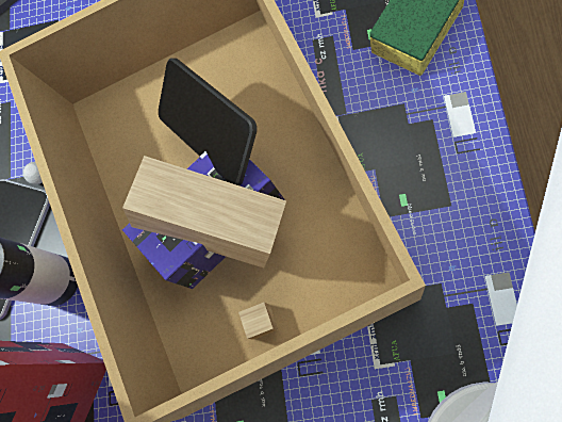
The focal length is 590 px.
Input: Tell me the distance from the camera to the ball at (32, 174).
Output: 663 mm.
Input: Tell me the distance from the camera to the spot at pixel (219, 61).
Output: 676 mm.
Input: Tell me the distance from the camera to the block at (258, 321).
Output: 571 mm.
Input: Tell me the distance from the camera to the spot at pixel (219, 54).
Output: 678 mm.
